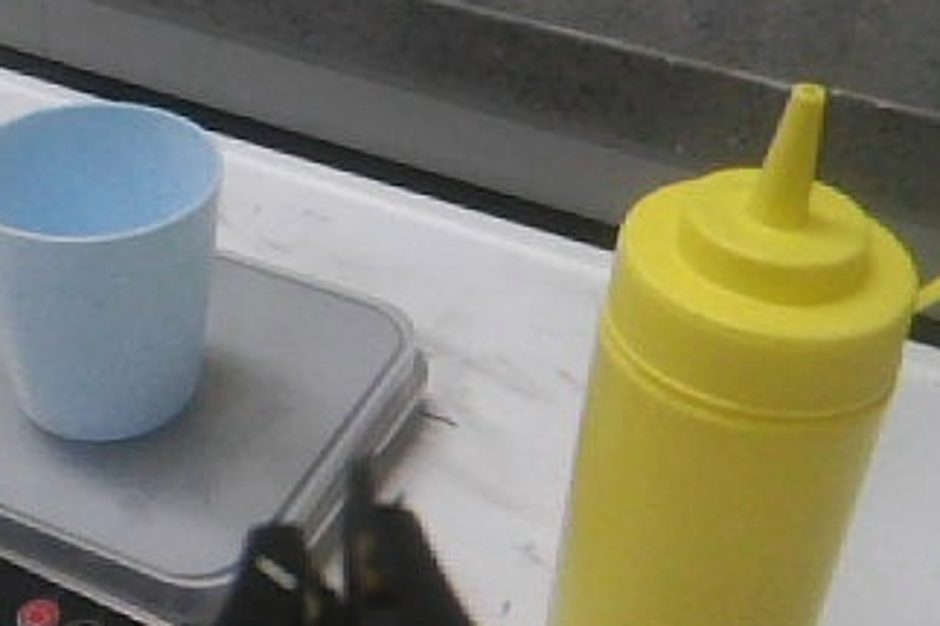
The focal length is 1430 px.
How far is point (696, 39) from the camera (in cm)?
54.8
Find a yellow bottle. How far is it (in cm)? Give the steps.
Pixel: (763, 298)
Opposite edges: (617, 256), (888, 397)
Apparent size = √((888 - 617)² + (397 - 256)²) = 305 px
Actual size ≈ 6.2 cm
Depth = focal length × actual size / apparent size = 1430 × 6.2 / 305 = 29.1 cm
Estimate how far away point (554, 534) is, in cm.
45.8
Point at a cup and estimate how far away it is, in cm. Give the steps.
Pixel: (91, 199)
Opposite edges: (88, 106), (88, 438)
Apparent size = 438 - 106 = 332 px
Actual size ≈ 9.9 cm
Depth = focal length × actual size / apparent size = 1430 × 9.9 / 332 = 42.6 cm
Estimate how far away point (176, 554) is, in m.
0.395
